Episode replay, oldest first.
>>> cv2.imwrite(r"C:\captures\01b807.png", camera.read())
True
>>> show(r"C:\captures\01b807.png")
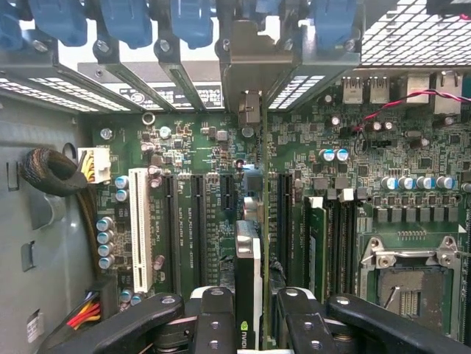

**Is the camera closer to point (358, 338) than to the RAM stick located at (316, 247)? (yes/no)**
yes

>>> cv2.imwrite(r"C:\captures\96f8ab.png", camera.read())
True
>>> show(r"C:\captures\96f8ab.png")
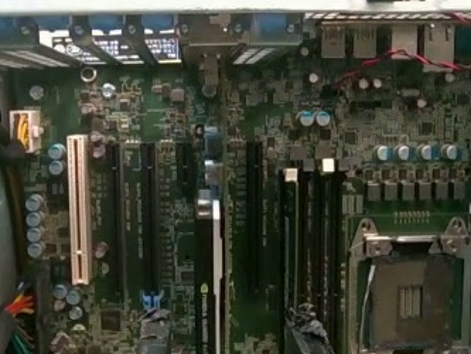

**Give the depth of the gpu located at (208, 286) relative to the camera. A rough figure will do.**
~27 centimetres

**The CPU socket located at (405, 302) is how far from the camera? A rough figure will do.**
~35 centimetres

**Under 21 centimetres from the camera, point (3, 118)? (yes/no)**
no

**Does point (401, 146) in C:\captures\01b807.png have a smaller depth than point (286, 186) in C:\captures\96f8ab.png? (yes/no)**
yes

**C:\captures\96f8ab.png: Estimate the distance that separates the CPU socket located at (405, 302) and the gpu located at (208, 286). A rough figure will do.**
~14 centimetres

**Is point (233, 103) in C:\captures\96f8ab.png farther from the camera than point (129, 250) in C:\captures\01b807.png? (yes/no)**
yes

